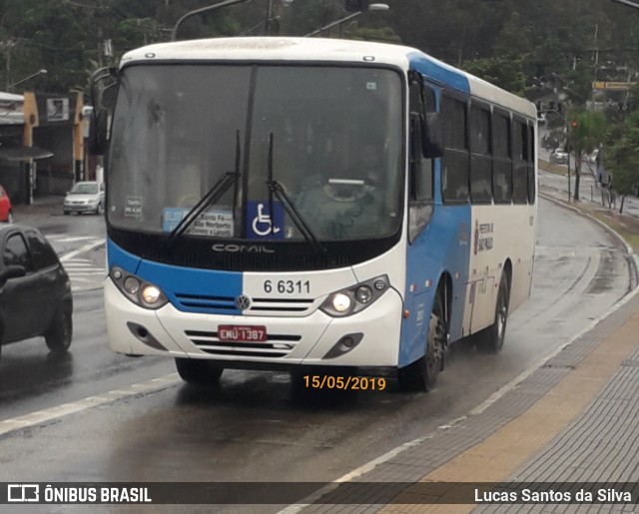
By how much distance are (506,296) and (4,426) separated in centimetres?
861

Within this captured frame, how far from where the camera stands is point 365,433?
10.4 metres

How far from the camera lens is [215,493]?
26.0 feet

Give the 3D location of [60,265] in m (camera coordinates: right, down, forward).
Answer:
(-3.02, 0.10, 15.31)

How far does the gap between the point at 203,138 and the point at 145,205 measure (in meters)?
0.73

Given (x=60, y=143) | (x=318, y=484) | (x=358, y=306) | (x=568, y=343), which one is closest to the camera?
(x=318, y=484)

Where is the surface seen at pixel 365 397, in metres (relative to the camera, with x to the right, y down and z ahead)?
(0.44, 1.32, 12.36)

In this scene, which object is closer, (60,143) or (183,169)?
(183,169)

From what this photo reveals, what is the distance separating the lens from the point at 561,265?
3931 cm

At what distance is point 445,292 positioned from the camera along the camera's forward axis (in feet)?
42.0

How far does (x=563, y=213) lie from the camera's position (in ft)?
241

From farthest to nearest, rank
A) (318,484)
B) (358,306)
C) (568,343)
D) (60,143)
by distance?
(60,143) > (568,343) > (358,306) > (318,484)

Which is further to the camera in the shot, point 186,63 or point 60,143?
point 60,143

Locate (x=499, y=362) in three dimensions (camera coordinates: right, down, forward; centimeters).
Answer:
(219, 129, 1602)

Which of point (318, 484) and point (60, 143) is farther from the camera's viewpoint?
point (60, 143)

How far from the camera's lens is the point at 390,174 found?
35.2 feet

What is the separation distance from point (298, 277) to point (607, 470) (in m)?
3.11

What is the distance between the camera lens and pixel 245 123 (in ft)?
35.2

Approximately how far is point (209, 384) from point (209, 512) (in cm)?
535

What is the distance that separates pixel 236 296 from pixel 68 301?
5.20 m

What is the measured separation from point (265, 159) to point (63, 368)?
4233mm

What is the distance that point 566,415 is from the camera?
10.8 metres

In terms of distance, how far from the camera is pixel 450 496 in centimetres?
742
